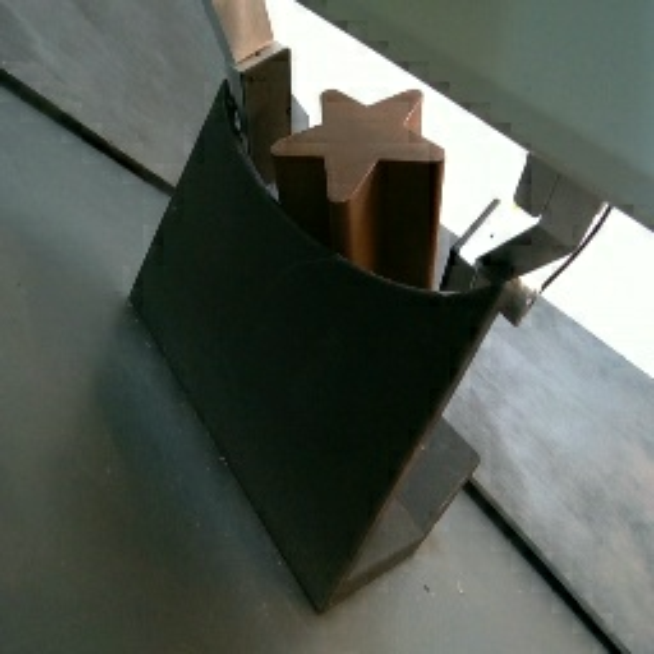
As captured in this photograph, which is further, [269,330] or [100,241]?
[100,241]

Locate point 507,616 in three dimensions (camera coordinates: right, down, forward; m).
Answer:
(0.083, 0.095, 0.174)

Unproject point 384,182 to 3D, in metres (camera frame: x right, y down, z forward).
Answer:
(0.020, -0.034, 0.122)

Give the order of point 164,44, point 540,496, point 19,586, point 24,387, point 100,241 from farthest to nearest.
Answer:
point 164,44 → point 540,496 → point 100,241 → point 24,387 → point 19,586

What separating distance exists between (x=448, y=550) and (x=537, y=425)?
0.176 meters

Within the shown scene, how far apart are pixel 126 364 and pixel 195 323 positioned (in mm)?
25

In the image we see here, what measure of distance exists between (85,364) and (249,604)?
0.068 metres

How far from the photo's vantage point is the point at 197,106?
41.4 centimetres

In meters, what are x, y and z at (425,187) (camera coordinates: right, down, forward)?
(0.032, -0.032, 0.119)

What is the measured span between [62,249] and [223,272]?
0.070m

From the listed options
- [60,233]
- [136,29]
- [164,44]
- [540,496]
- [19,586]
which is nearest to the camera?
[19,586]

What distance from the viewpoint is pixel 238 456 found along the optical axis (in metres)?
0.121

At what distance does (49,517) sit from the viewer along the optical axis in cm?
7.2

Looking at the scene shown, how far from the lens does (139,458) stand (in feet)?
0.323

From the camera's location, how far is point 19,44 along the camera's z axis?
27.6cm

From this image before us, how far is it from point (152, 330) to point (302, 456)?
7.7 cm

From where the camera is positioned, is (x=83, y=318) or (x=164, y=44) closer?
(x=83, y=318)

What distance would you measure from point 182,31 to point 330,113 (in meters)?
0.349

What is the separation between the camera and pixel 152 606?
0.238 feet

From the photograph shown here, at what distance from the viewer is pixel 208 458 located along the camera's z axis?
0.118 metres

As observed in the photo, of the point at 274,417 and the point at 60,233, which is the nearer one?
the point at 274,417

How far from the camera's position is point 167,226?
0.511 ft

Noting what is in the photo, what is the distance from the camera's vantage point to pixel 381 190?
12.3 centimetres
